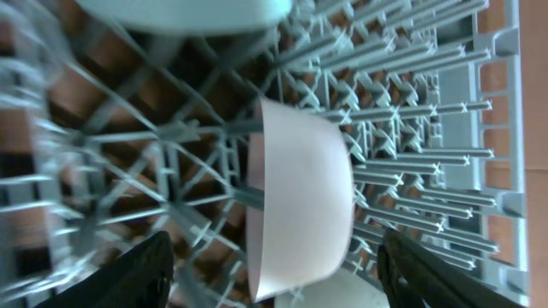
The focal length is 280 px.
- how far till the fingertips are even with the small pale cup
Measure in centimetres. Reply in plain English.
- Depth-wise, along the approach, the small pale cup lies in front of the fingers by 3.9 cm.
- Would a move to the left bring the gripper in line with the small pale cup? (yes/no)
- no
